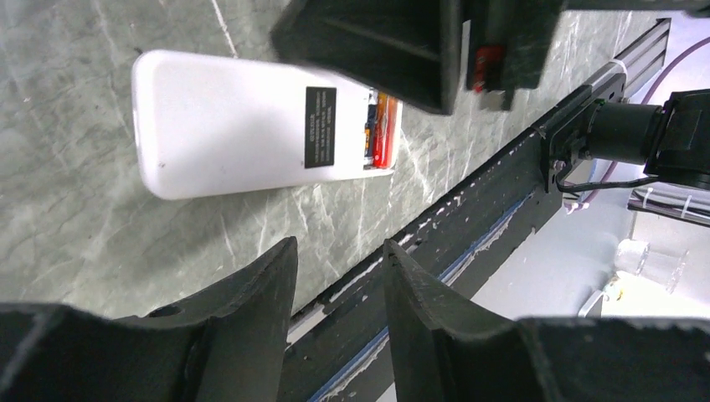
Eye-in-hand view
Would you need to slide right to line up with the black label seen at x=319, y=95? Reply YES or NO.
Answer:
NO
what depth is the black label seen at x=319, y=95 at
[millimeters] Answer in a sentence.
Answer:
The camera is 163 millimeters from the black label seen at x=319, y=95.
